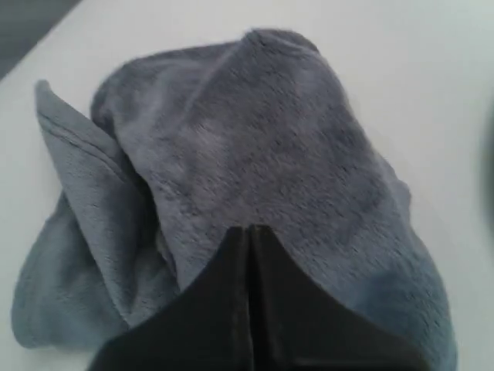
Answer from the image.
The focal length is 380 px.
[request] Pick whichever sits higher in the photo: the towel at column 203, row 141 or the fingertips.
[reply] The towel at column 203, row 141 is higher in the photo.
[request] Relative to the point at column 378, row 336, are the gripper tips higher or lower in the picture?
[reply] In the picture, the gripper tips appear higher than the point at column 378, row 336.
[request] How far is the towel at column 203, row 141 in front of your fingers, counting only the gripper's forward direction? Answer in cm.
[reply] Roughly 7.6 cm ahead of the tips.
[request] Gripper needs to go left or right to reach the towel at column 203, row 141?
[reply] I'd say left.
